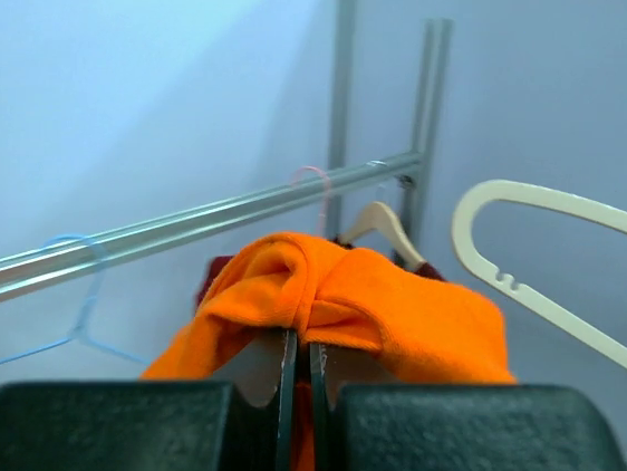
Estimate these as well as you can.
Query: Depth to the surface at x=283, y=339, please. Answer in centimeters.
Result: That's 9.8 centimeters.
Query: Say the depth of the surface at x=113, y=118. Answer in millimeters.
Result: 682 millimeters from the camera.
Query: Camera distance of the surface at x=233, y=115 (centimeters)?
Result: It's roughly 83.6 centimeters from the lens.
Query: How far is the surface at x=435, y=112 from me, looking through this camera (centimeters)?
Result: About 77.7 centimeters from the camera.
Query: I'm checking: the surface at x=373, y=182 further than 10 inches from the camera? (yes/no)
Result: yes
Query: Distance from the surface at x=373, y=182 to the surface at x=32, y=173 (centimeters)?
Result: ~50.6 centimeters
